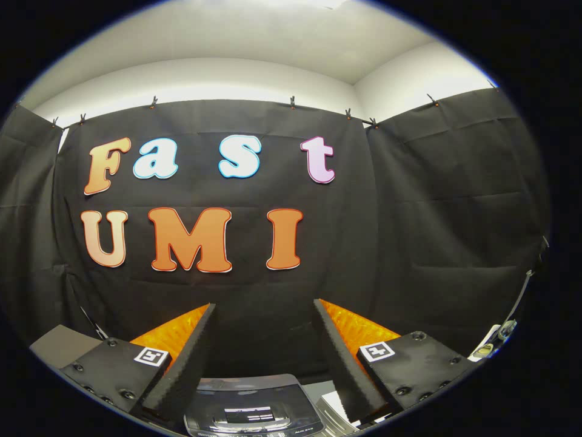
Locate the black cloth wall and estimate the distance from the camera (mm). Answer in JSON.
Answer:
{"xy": [416, 230], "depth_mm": 826}

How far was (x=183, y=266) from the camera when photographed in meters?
0.748

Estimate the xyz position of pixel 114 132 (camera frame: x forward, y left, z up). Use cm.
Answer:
(68.7, 97.2, 59.7)

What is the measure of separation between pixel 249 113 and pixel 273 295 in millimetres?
1073

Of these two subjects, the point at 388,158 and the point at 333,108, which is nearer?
the point at 388,158

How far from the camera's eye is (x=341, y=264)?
3.114 ft

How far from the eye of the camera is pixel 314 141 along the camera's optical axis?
999 mm

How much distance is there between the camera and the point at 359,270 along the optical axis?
0.968 meters

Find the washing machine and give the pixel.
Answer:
[253, 406]

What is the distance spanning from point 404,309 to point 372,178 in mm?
835

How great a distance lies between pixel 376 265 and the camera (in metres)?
0.995

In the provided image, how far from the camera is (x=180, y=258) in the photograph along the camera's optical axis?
2.448ft

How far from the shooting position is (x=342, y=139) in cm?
106.7

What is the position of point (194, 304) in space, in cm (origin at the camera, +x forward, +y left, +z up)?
(74.9, 43.0, -45.1)

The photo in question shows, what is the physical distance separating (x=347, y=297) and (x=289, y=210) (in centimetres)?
60.0

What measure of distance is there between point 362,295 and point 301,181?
75.8cm

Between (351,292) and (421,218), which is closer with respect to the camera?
(421,218)

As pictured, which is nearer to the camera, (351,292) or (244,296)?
(244,296)

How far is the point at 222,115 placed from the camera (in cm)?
88.5
